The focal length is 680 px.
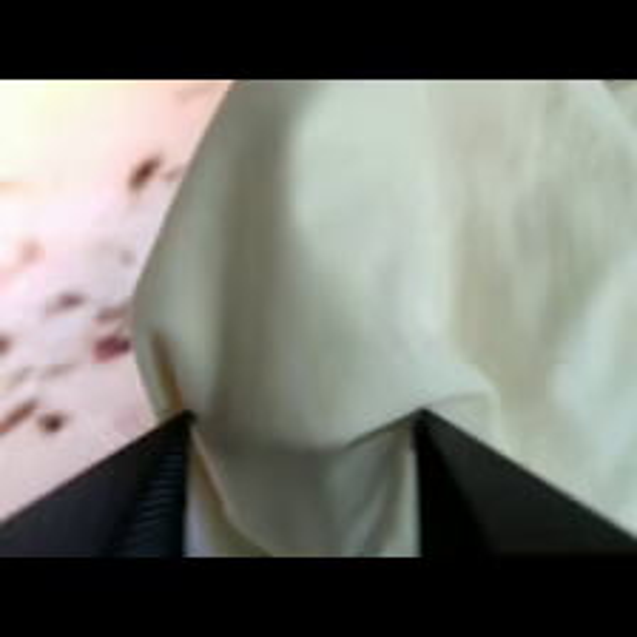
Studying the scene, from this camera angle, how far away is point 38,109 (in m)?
0.137

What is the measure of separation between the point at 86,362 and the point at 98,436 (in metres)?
0.020

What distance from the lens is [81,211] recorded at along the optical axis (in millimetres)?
147

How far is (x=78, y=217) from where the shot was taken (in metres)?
0.147

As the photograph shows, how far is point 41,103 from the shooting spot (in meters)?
0.137

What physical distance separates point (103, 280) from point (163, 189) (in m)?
0.025

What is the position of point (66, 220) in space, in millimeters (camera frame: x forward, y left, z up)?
(146, 49, 23)

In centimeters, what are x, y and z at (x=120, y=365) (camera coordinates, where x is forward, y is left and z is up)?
(16.4, 4.2, -0.9)

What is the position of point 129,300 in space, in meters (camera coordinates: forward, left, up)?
(0.160, 0.039, 0.007)

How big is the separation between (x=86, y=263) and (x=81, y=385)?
29 millimetres

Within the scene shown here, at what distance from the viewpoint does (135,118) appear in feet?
0.483

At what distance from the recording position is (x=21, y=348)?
0.492ft

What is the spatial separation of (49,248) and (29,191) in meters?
0.013

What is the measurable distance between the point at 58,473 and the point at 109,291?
0.046 m

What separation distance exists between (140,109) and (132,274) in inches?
1.45

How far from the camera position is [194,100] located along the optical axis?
0.153 meters

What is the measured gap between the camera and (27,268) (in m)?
0.145

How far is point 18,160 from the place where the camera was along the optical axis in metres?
0.138
